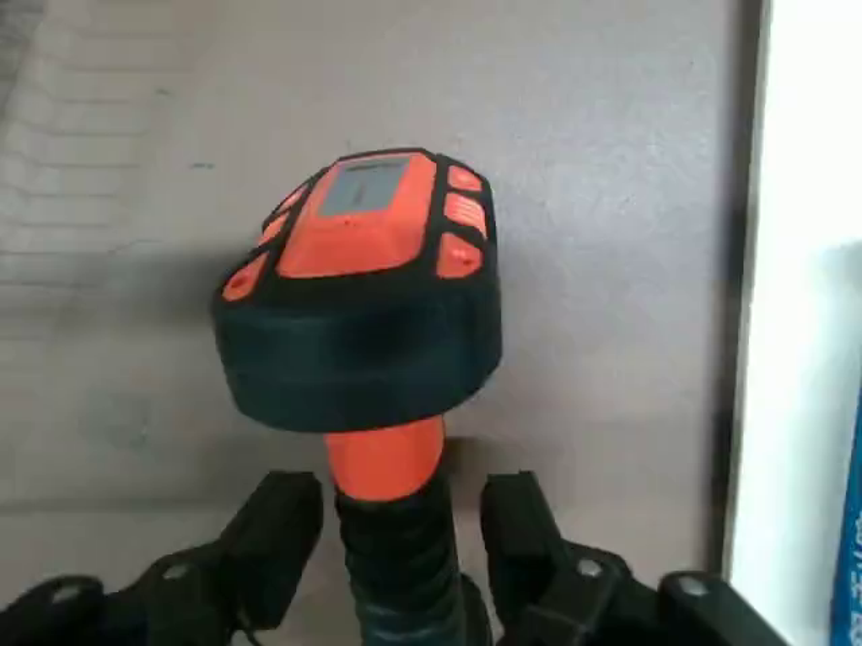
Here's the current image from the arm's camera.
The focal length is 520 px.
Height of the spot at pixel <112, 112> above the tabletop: 0 cm.
